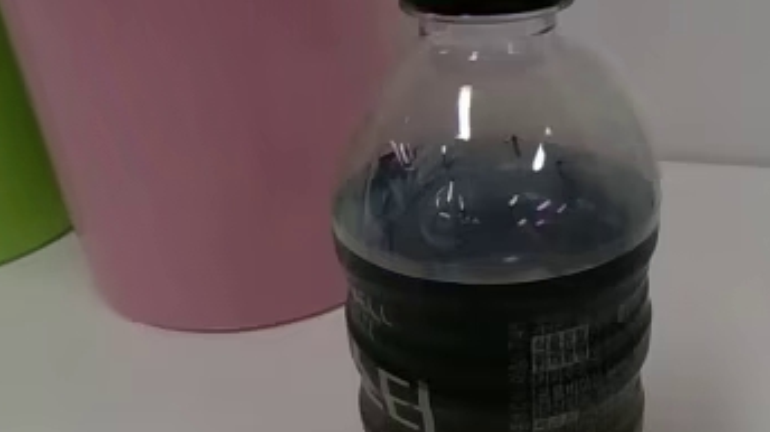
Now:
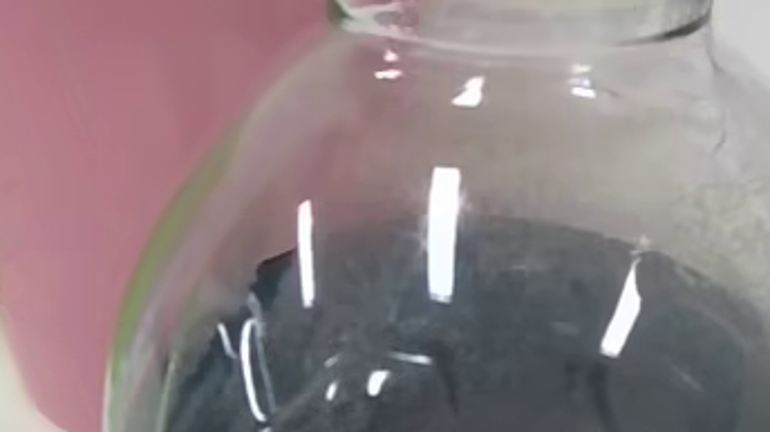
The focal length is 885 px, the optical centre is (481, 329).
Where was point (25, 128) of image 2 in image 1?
[102, 61]
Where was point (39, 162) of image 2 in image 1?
[112, 88]
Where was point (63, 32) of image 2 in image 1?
out of view
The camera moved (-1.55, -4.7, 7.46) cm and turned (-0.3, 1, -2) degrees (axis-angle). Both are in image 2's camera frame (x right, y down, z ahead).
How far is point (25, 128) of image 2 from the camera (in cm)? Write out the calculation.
Match in image 1: (102, 61)
Lens distortion: small
With the camera's turn undone = (102, 61) rotated by (0.3, -1, 2) degrees = (93, 40)
Disparity in y = 40 - 128 = -88 px
Pixels from centre = 40 - 329 = -289 px
Depth = (focal length · move down - pixels from centre · move ahead) / disparity = (885 · (-4.7) - (-289) · 7.46) / (-88) = (-4159.5 - (-2155.94)) / (-88) = -2003.56 / (-88) = 22.8 cm
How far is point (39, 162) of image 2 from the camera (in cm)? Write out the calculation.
Match in image 1: (112, 88)
Lens distortion: small
With the camera's turn undone = (112, 88) rotated by (0.3, -1, 2) degrees = (102, 68)
Disparity in y = 68 - 162 = -94 px
Pixels from centre = 68 - 329 = -261 px
Depth = (focal length · move down - pixels from centre · move ahead) / disparity = (885 · (-4.7) - (-261) · 7.46) / (-94) = (-4159.5 - (-1947.06)) / (-94) = -2212.44 / (-94) = 23.5 cm
